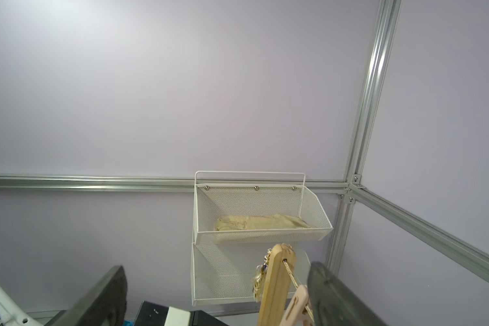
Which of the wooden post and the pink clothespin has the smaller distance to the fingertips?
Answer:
The pink clothespin.
